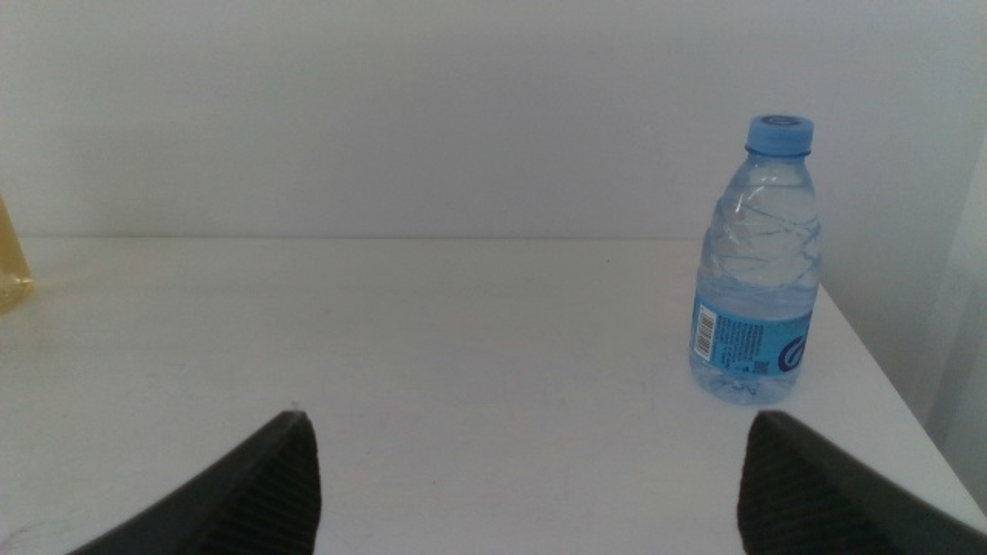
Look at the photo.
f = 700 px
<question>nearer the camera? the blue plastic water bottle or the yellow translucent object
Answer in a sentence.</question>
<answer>In this photo, of the blue plastic water bottle and the yellow translucent object, the one closer to the camera is the blue plastic water bottle.</answer>
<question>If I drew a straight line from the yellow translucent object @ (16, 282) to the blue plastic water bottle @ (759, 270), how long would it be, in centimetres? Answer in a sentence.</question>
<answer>In the real scene, the yellow translucent object @ (16, 282) and the blue plastic water bottle @ (759, 270) are separated by 56 centimeters, point to point.</answer>
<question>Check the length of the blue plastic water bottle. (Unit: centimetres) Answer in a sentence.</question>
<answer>The longest side of the blue plastic water bottle is approximately 17 centimeters.</answer>
